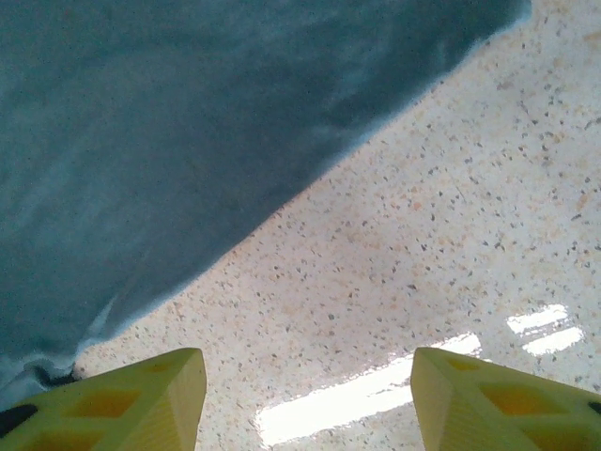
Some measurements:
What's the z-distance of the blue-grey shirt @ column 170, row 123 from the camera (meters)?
0.234
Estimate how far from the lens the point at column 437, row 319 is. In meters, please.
0.201
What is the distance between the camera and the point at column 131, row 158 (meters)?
0.245
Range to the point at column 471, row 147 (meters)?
0.187
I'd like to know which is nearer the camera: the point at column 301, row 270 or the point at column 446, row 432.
point at column 446, row 432
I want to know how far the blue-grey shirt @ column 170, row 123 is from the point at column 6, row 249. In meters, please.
0.177
